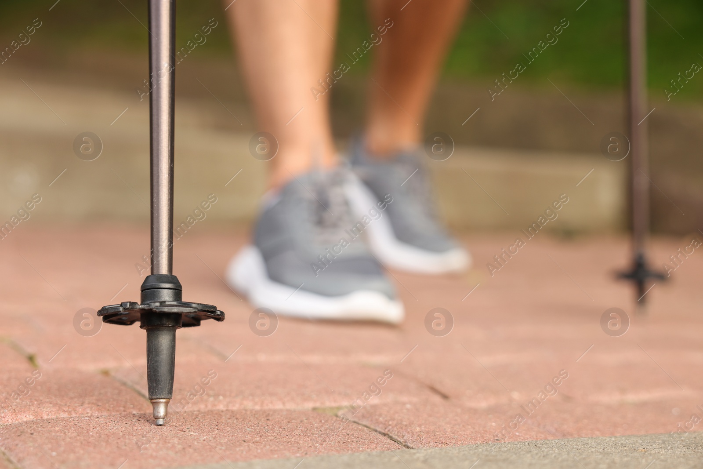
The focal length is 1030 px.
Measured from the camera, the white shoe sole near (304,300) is 1.01 m away.
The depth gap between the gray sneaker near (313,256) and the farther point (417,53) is 0.36 m.
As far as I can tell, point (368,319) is 1.01 m from the camera.
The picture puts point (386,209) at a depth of 1.39 m.
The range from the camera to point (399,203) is 1.38 m.
